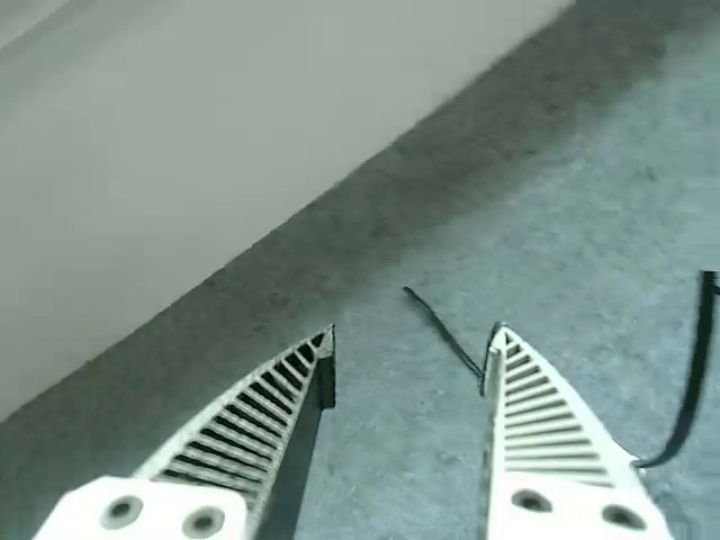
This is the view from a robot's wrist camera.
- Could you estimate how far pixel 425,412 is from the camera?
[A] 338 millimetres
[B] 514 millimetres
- A
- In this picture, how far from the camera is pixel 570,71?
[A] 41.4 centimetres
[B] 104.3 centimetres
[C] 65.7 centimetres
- A
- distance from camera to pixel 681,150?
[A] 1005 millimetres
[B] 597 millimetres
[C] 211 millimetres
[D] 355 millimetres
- D
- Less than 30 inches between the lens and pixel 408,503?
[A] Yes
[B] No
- A
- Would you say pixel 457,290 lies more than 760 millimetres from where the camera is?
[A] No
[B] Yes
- A
